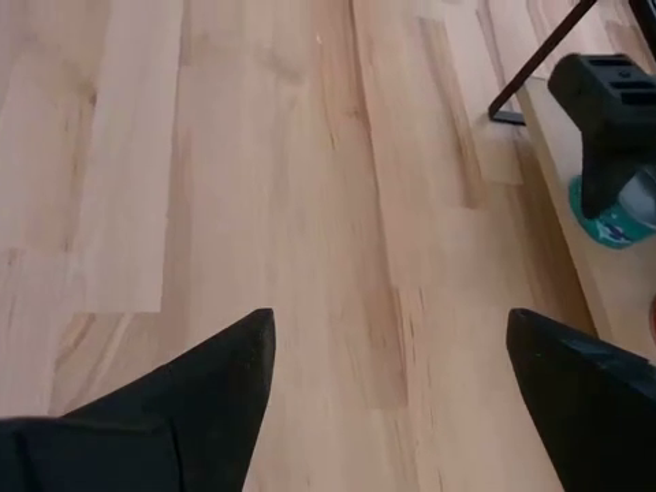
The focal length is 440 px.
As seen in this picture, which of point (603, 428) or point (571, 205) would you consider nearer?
point (603, 428)

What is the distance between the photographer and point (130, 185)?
0.896 ft

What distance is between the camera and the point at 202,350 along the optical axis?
8.2 cm

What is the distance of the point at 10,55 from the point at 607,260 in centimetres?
40.9

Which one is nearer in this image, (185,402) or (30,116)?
(185,402)

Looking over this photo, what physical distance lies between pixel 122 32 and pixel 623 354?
1.155ft

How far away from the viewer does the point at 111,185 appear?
0.885ft

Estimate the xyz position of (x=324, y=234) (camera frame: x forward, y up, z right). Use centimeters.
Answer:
(29.4, 0.8, -0.2)

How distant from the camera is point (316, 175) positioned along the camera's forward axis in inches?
12.22

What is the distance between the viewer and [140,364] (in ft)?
0.77

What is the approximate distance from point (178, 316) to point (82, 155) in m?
0.12

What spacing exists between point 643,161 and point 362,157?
0.582 feet

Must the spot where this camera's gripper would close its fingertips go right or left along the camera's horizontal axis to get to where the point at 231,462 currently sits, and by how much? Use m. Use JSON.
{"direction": "left", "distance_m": 0.035}

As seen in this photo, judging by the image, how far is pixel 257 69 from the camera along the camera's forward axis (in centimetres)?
33.5

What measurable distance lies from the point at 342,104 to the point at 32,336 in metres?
0.25

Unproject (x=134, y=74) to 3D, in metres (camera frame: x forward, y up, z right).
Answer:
(0.304, 0.115, -0.129)

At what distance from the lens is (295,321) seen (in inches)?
10.44

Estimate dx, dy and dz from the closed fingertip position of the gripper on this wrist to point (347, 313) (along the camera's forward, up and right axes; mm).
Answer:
(168, -23, -5)

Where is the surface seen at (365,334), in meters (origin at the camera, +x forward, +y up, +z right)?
(0.273, -0.055, 0.024)

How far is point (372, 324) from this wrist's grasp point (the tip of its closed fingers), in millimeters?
172

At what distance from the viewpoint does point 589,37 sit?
48.2 cm

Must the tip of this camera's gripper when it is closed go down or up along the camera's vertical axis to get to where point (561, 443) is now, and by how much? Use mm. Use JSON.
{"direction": "down", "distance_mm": 19}

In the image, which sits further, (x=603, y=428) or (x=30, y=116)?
(x=30, y=116)

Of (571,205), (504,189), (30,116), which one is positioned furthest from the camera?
(504,189)

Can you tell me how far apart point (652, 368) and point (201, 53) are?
1.098ft

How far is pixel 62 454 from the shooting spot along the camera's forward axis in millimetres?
41

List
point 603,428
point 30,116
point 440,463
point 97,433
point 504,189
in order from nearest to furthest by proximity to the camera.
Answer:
point 97,433 → point 603,428 → point 440,463 → point 30,116 → point 504,189
